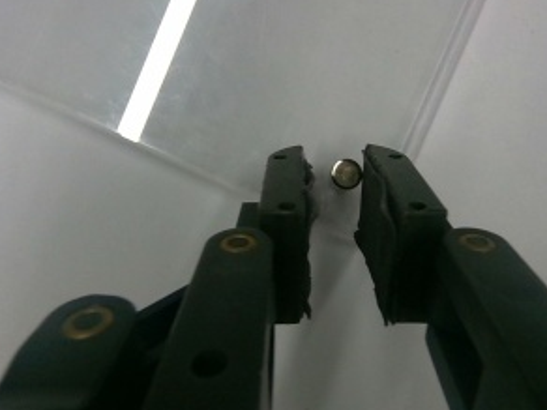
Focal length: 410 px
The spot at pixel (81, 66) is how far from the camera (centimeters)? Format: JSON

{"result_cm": 11.7}

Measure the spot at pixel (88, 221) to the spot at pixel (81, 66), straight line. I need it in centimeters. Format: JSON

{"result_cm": 4.4}

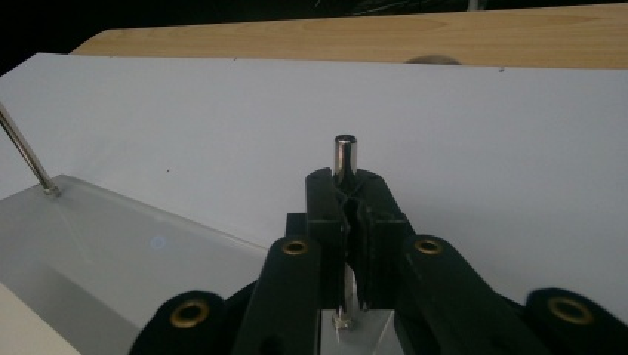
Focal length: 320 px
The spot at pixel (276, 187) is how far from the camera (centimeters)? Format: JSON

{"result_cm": 16.9}

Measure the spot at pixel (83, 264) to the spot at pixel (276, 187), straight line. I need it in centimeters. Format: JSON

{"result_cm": 11.2}

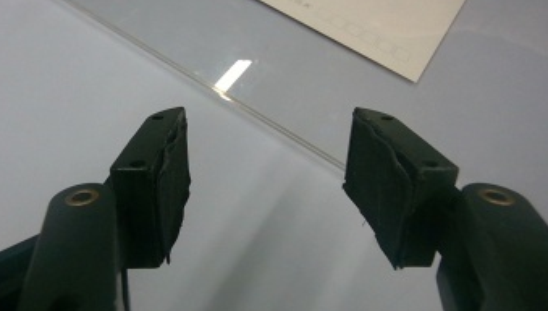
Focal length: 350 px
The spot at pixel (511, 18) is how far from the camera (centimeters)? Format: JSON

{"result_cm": 22.9}

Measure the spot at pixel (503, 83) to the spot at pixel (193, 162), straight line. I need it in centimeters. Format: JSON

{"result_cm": 17.5}

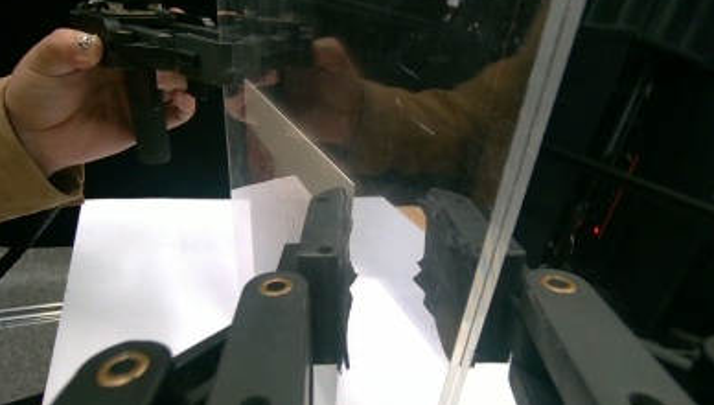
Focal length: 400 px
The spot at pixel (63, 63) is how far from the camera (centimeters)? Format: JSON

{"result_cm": 24.5}

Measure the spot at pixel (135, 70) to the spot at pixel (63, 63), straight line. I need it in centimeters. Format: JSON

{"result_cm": 4.6}

